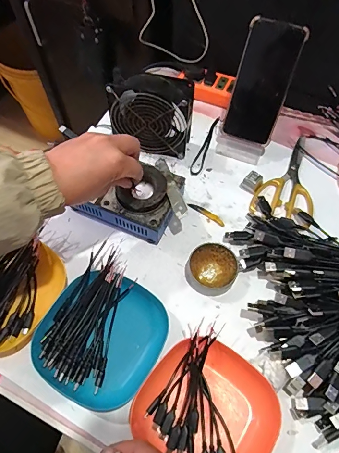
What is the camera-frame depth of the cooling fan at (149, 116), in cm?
53.4
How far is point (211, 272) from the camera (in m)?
0.447
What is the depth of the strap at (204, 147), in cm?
57.4
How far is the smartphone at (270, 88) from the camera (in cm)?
51.7
